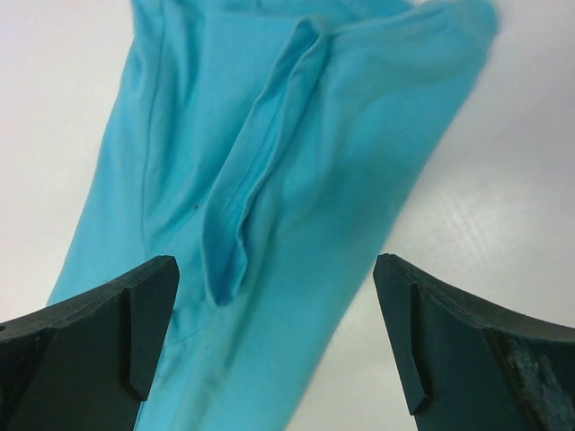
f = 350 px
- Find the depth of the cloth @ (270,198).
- Estimated at 0.216 meters.
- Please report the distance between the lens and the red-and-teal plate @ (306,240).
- There isn't a red-and-teal plate in this view.
